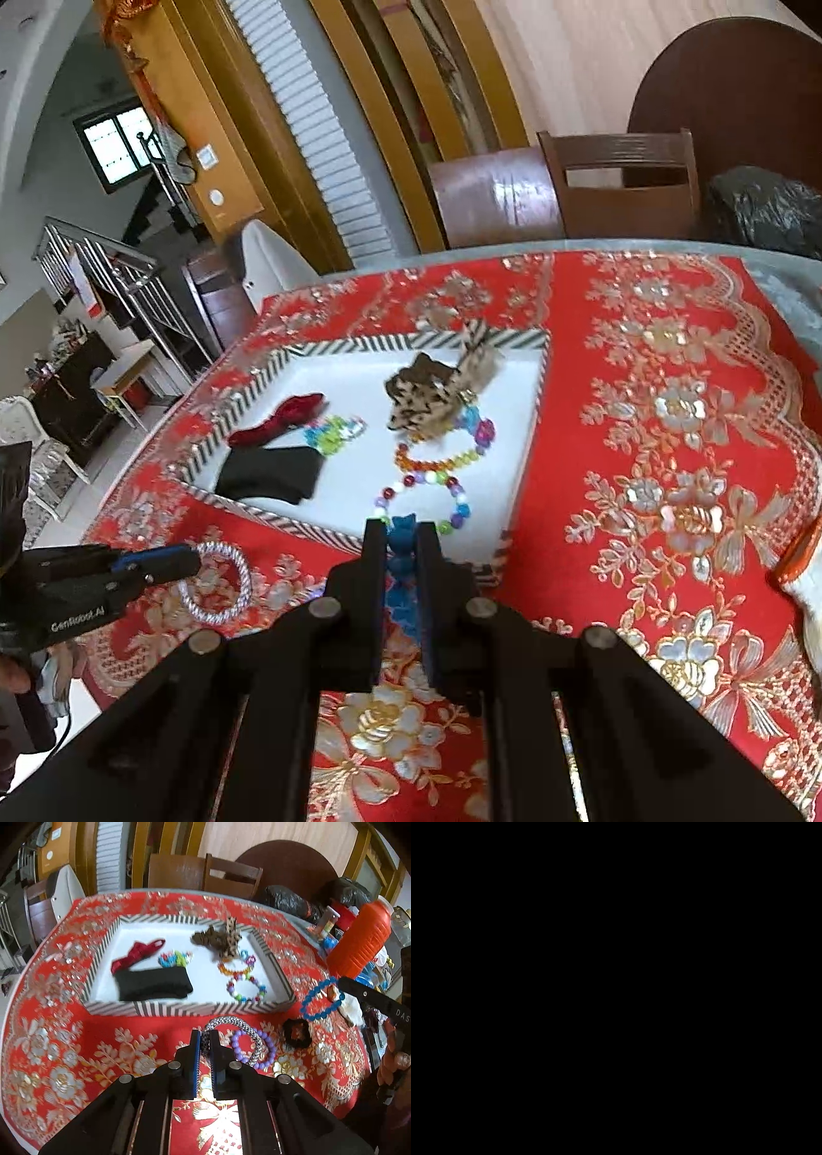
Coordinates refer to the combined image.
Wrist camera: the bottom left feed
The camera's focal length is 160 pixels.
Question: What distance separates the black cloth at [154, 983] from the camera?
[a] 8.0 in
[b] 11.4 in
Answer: a

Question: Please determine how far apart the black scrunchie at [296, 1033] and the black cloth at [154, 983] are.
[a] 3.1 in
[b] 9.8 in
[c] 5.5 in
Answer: b

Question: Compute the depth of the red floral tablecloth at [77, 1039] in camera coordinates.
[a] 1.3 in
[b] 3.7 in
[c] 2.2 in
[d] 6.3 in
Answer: d

